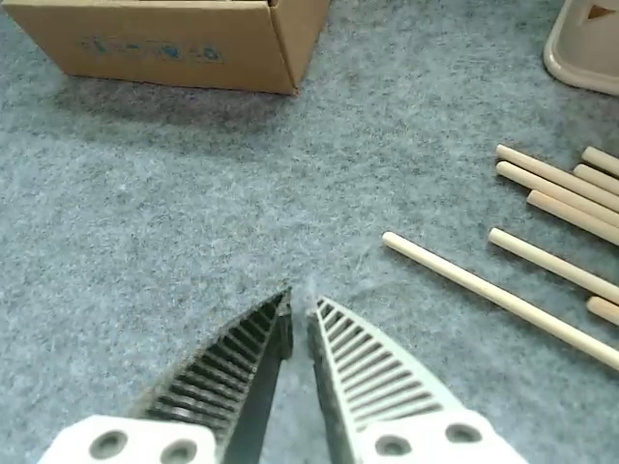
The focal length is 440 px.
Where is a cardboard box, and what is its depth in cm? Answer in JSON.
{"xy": [194, 23], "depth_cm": 18.9}
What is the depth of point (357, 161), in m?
0.194
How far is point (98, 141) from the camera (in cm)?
22.7
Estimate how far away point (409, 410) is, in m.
0.087
